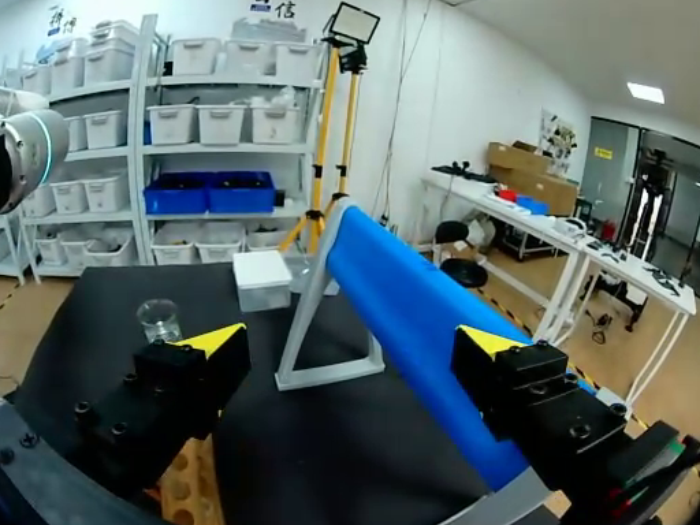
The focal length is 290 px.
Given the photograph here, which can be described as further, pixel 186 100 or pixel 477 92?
pixel 477 92

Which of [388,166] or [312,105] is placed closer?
[312,105]

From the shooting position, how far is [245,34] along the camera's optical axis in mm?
1557

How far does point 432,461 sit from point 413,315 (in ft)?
0.831

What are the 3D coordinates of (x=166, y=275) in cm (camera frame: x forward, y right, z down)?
(58.5, -43.4, 4.3)

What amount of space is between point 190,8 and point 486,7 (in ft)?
8.980

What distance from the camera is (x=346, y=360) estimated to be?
0.451 m

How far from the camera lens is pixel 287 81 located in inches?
56.79

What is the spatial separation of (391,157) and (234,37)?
1.720 m

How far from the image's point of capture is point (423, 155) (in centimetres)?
261.5

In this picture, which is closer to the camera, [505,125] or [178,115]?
[178,115]

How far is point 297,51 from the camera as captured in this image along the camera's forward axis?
1.364 metres

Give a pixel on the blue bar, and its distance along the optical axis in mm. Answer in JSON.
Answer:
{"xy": [416, 298], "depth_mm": 178}

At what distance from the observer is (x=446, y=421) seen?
0.446 feet

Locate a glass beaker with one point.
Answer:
(159, 316)

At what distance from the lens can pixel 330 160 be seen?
225.3 centimetres

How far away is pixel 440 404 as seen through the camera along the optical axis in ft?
0.468

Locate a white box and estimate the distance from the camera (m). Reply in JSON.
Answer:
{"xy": [263, 275], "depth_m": 0.534}

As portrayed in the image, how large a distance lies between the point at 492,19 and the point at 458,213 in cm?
231.8

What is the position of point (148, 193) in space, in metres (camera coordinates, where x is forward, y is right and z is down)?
(1.370, -1.199, -0.369)
